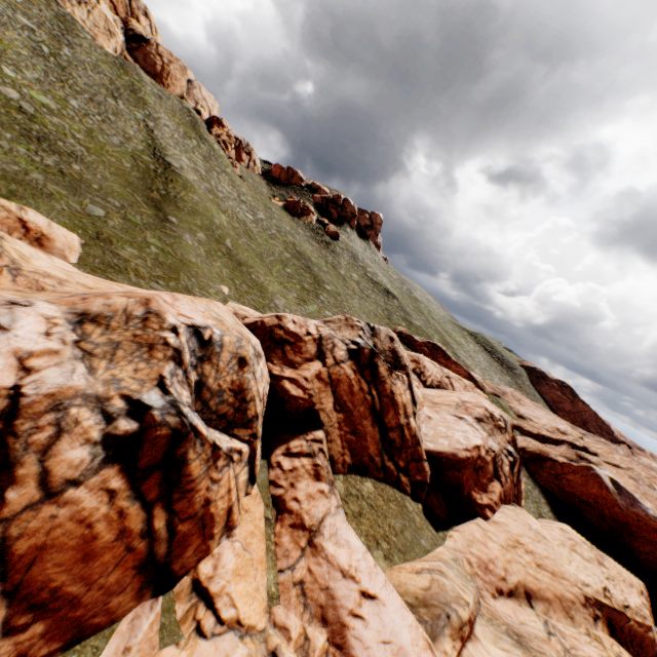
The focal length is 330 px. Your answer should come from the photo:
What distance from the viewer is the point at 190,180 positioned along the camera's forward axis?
3619cm

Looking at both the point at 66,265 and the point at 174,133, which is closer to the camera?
the point at 66,265

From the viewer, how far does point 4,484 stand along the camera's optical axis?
24.3 feet

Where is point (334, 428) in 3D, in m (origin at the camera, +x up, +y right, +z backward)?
(-6.24, 0.35, -20.47)

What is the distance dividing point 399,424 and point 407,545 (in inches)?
287

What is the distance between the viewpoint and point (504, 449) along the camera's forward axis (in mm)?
29094

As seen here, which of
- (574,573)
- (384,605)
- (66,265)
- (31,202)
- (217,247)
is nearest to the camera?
(384,605)

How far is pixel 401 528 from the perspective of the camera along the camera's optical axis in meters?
19.6

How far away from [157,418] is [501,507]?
27144 mm

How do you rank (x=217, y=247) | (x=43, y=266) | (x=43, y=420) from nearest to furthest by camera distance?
1. (x=43, y=420)
2. (x=43, y=266)
3. (x=217, y=247)

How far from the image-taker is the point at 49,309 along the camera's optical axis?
10.1 meters

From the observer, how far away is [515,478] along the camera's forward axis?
29359 mm

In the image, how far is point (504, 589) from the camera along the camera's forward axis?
19.9 metres

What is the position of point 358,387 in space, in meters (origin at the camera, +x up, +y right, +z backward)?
(-4.00, 2.05, -22.27)

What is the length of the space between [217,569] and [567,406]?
88199 mm

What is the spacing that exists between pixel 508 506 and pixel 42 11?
69.6 metres

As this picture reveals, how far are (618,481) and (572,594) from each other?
21972 mm

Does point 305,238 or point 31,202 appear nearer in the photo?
point 31,202

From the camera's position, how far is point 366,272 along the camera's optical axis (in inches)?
2485

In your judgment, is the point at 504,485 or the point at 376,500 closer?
the point at 376,500

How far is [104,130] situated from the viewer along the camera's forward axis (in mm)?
32094

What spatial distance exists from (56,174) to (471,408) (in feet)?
129

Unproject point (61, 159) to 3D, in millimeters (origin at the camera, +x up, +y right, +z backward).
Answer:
(12916, -20453, -25125)
